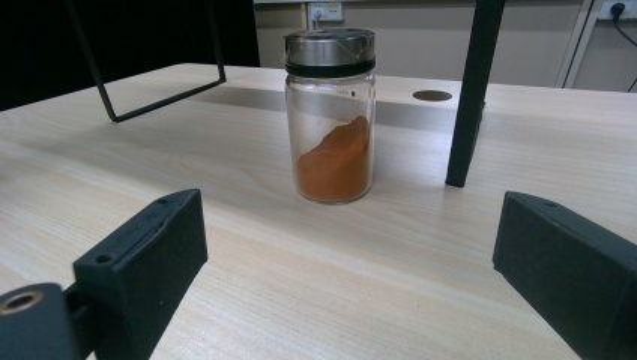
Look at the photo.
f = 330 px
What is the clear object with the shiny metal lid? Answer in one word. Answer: Jar
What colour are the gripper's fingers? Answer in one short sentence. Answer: The gripper's fingers are black.
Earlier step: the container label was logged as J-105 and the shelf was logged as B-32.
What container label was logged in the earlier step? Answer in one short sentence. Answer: The container label was logged as J-105.
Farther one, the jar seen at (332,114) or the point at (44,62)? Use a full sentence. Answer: Ranking the jar seen at (332,114) and the point at (44,62) by depth, the farther comes out as the point at (44,62).
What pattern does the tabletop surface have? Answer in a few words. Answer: A light wood grain
